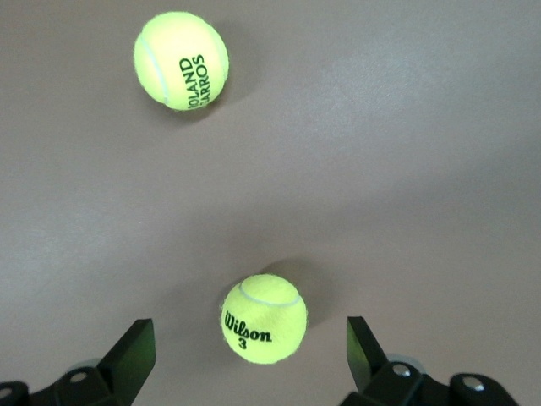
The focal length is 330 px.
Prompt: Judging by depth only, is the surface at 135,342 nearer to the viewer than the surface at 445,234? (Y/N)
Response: Y

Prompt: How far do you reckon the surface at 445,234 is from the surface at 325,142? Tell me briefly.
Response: About 13.2 centimeters, straight-line.

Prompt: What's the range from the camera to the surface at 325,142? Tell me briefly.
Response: About 27.7 centimeters from the camera.

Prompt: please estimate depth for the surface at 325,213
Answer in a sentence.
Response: I'd say 28.3 centimeters.

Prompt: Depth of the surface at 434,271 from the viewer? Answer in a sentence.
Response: It's 28.5 centimeters away.

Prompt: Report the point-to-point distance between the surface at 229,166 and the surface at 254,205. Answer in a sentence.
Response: I get 4.0 centimeters.

